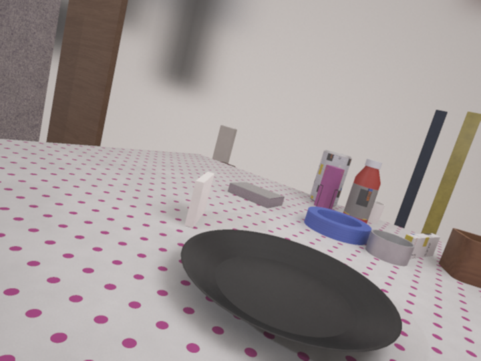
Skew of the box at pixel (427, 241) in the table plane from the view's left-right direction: 38°
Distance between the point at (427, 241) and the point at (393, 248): 4.5 inches
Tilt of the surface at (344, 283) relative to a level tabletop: 25°
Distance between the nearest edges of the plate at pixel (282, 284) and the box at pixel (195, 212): 2.0 inches
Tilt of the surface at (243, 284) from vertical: 90°
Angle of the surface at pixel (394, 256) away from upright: 1°
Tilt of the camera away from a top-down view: 80°
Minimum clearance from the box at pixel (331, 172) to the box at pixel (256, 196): 4.5 inches
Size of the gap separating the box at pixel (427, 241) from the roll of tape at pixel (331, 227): 1.9 inches
